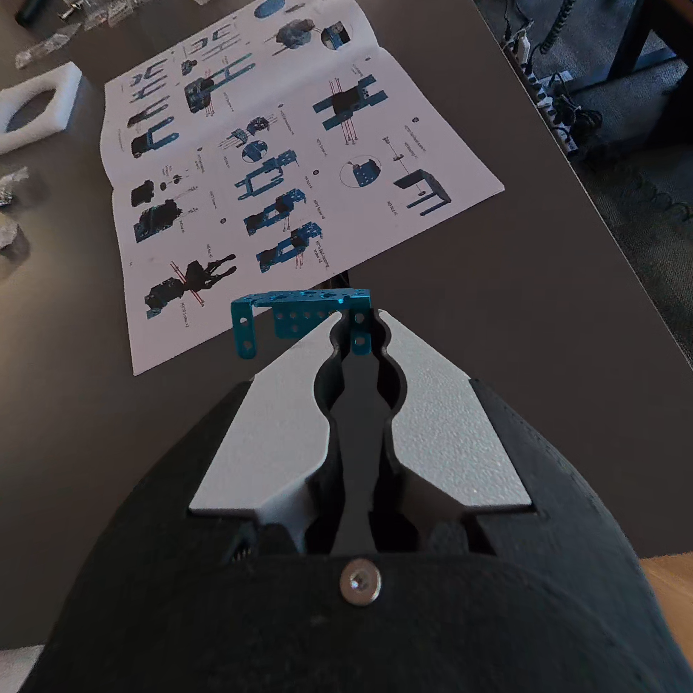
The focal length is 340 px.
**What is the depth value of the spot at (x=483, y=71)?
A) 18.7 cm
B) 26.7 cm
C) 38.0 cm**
B) 26.7 cm

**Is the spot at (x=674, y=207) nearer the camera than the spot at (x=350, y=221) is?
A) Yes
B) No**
B) No

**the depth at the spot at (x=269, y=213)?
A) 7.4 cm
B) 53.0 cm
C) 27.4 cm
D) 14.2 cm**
C) 27.4 cm

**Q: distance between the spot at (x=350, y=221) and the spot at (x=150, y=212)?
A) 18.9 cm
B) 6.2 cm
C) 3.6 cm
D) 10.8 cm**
A) 18.9 cm

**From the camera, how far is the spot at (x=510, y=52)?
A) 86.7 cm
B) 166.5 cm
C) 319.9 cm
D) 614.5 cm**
B) 166.5 cm

